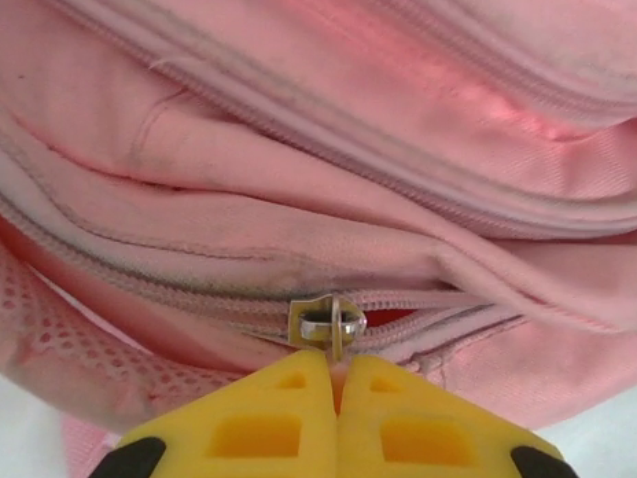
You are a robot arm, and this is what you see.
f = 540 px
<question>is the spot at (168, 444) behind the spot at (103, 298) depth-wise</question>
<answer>no</answer>
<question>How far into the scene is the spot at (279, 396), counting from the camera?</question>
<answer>approx. 3.0 in</answer>
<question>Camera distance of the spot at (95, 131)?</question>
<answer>approx. 4.5 in</answer>
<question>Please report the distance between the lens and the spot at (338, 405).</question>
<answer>approx. 3.0 in</answer>
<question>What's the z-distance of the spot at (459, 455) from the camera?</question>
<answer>approx. 2.7 in</answer>
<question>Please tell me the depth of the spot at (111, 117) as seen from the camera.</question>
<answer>approx. 4.5 in</answer>
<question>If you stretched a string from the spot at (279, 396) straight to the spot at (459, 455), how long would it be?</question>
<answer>approx. 1.0 in</answer>
